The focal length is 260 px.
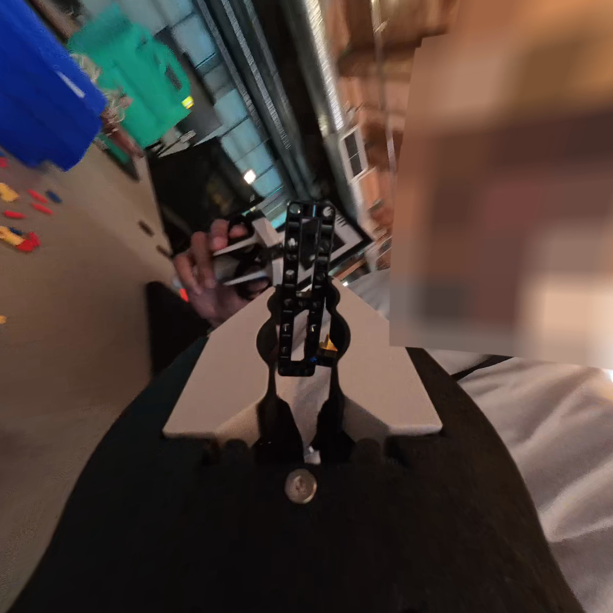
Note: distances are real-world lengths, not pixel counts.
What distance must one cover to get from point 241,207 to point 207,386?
127.8cm

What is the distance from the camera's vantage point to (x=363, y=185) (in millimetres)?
4805

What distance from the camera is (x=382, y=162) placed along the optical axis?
13.098 ft

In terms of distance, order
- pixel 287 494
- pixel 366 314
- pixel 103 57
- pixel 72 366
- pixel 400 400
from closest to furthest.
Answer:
pixel 287 494, pixel 400 400, pixel 366 314, pixel 72 366, pixel 103 57

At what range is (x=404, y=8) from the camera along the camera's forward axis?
8.536 feet

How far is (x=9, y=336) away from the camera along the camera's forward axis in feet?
0.539

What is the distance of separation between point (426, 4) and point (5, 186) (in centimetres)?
376.9

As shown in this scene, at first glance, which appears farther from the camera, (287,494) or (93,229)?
(93,229)

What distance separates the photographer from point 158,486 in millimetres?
53

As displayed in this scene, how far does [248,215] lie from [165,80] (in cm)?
114.2

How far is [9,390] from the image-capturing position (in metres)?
0.146

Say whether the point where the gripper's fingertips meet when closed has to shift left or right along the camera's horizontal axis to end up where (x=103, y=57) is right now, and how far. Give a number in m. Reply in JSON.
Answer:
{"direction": "left", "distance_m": 0.677}

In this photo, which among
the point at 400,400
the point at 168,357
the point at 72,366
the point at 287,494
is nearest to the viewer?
the point at 287,494

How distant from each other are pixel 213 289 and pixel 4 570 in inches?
9.17

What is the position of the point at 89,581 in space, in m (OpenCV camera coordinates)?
(-0.033, 0.041, 0.039)

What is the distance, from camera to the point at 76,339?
0.680ft

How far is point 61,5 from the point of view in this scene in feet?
7.529

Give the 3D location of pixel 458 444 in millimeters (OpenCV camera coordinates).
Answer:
(36, 32, 60)

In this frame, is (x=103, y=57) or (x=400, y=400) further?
(x=103, y=57)

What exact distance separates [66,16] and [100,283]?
3684 mm

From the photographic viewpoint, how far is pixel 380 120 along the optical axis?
12.680 feet

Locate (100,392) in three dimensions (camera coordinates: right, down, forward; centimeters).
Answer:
(-15.6, 6.5, 19.5)

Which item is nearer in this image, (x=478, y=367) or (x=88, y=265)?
(x=88, y=265)

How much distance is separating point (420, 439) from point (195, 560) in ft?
0.165

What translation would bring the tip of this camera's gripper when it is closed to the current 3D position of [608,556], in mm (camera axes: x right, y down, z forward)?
(242, 215, 54)

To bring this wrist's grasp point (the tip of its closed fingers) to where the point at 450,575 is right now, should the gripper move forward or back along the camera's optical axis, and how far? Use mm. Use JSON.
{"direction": "back", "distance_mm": 113}

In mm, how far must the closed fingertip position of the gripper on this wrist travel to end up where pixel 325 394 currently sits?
251
